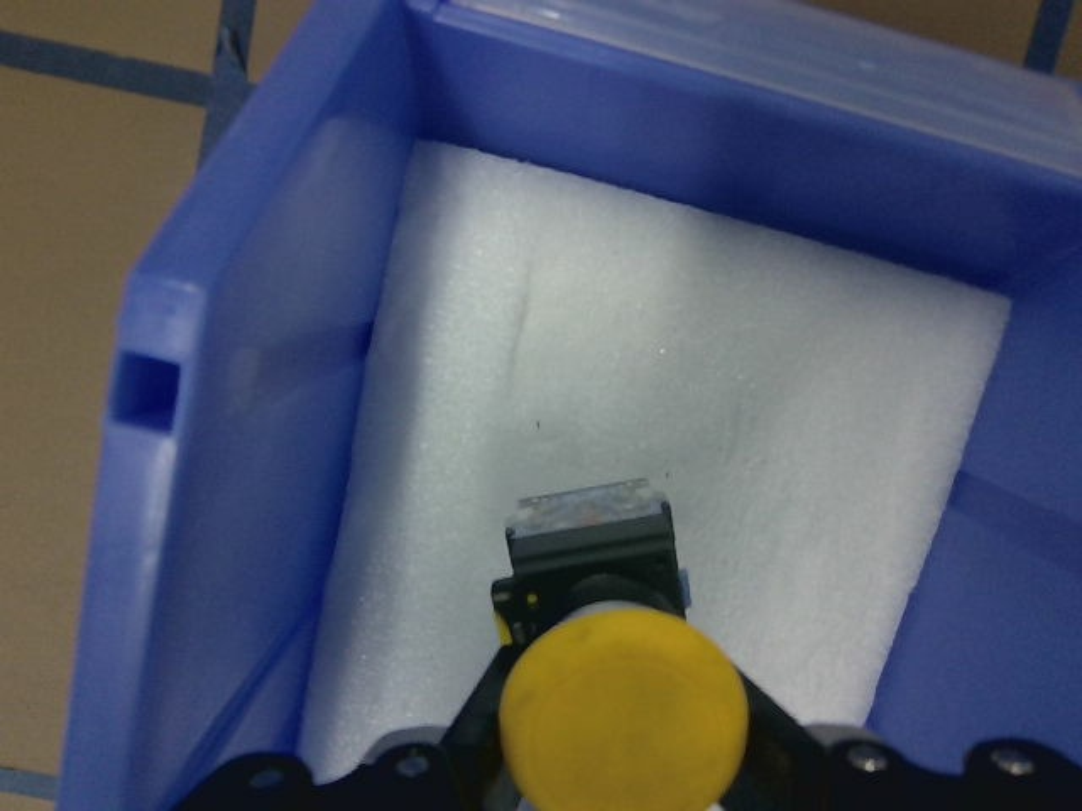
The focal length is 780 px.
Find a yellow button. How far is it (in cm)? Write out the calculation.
Pixel: (621, 708)
Endpoints: (501, 709), (748, 709)
Apparent size = 748 - 501 = 247 px
Real size ≈ 3.7 cm
Distance = focal length × real size / apparent size = 780 × 3.7 / 247 = 11.7 cm
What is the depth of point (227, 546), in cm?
14.4
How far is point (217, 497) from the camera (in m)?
0.132
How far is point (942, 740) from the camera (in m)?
0.206
